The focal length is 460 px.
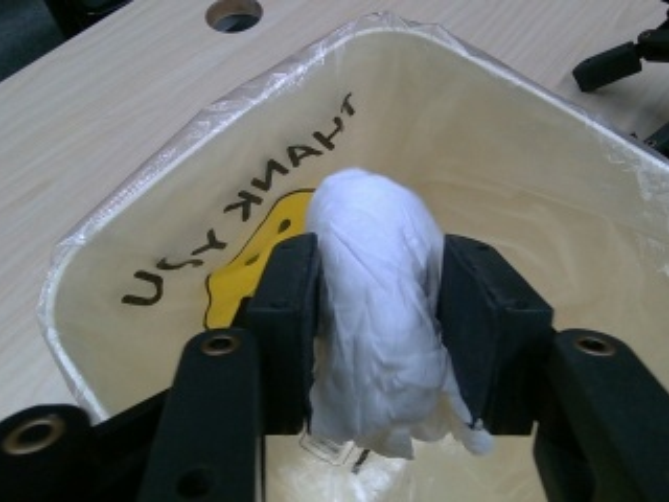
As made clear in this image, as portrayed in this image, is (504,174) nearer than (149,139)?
Yes

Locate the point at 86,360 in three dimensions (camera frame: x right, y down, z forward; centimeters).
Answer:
(-6.5, 2.9, 11.9)

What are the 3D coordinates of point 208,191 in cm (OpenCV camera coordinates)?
(-4.3, -2.0, 15.4)

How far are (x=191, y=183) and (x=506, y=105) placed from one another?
11.2 cm

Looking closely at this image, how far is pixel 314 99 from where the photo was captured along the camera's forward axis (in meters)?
0.166

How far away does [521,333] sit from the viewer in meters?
0.074

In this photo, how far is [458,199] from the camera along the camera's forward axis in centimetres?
21.0

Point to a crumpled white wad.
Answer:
(375, 314)

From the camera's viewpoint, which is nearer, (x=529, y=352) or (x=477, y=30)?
(x=529, y=352)

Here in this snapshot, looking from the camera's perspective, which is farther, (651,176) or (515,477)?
(515,477)

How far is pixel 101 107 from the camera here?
1.171 feet

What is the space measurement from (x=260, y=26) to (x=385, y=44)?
0.273 metres

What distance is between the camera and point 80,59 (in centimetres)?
38.3

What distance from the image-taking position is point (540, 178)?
6.64 inches

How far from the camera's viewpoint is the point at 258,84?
0.152 metres

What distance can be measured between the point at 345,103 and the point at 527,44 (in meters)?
0.293

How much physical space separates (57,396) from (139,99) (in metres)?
0.227

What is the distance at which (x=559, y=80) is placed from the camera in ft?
1.204
